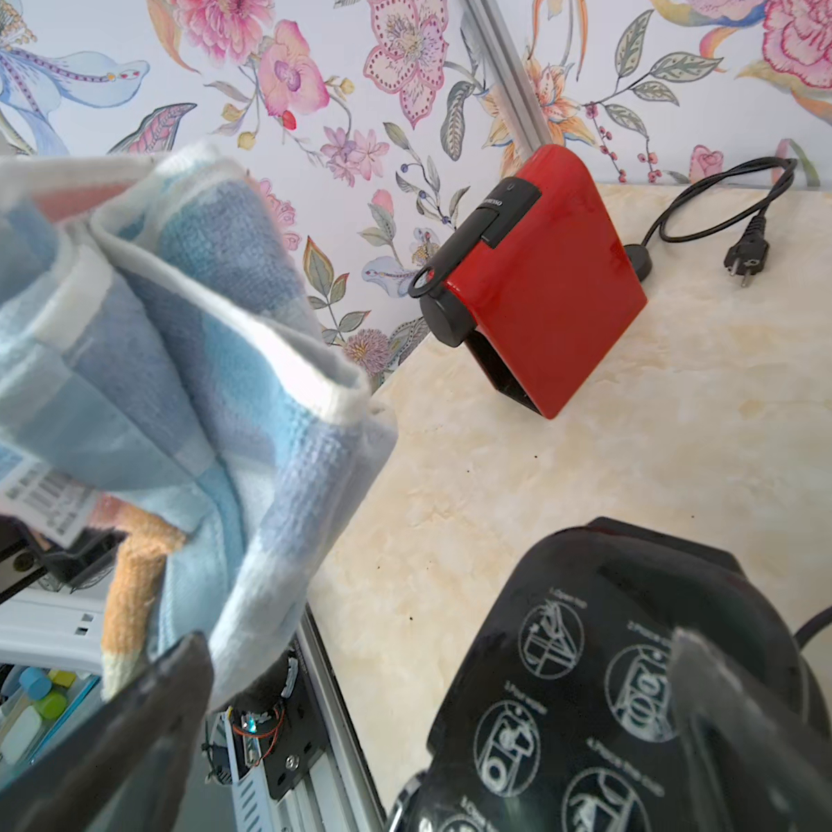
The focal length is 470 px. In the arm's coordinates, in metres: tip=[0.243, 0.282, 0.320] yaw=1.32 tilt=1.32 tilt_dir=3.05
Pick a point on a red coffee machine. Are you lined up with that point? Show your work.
Red coffee machine: at (546, 288)
Going straight down, the gripper lands at: (565, 743)
Gap right in the picture ≈ 0.011 m (as if seen from straight overhead; perspective puts the point's pixel left of the landing spot)
Gap up in the picture ≈ 0.379 m
Picture right, in the arm's axes = (cos(yaw), sin(yaw)) = (cos(1.32), sin(1.32)) = (0.248, 0.969)
Picture up, in the arm's axes = (-sin(yaw), cos(yaw)) = (-0.969, 0.248)
Move = gap right × picture right + gap up × picture up = 0.011 × (0.248, 0.969) + 0.379 × (-0.969, 0.248) = (-0.365, 0.105) m
New position = tip + move = (0.243, 0.282) + (-0.365, 0.105) = (-0.122, 0.387) m
Distance to move = √((-0.365)² + 0.105²) = 0.380 m
Lined up (within 0.02 m)? 0.380 ≥ 0.02, so no
